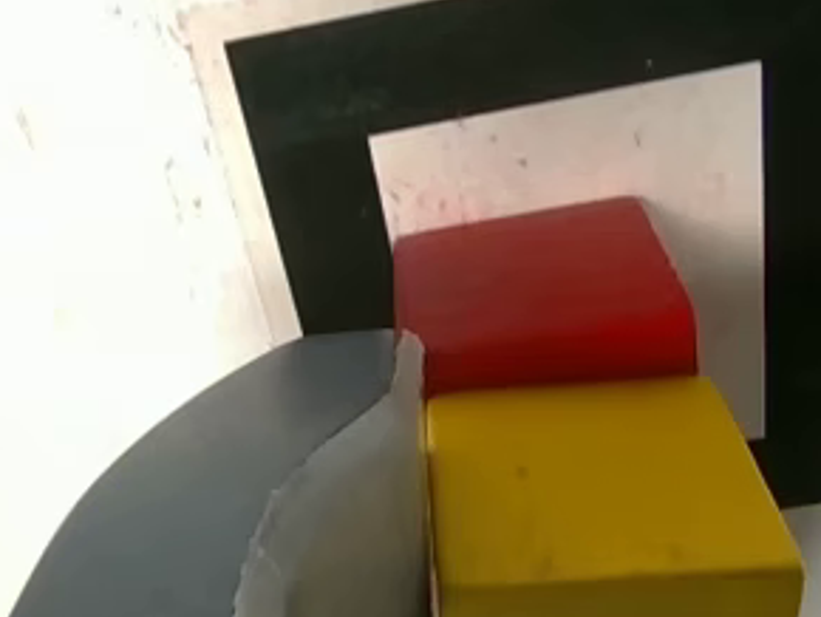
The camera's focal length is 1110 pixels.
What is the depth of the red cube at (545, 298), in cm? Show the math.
Physical size ≈ 4.1 cm
Edge pixels: (397, 316), (684, 283)
Apparent size = sqrt((684 - 397)^2 + (316 - 283)^2) = 289 px
Depth = focal length * physical size / apparent size = 1110 * 4.1 / 289 = 15.7 cm
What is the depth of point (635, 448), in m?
0.136
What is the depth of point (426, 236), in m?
0.180
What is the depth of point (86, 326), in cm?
19.0
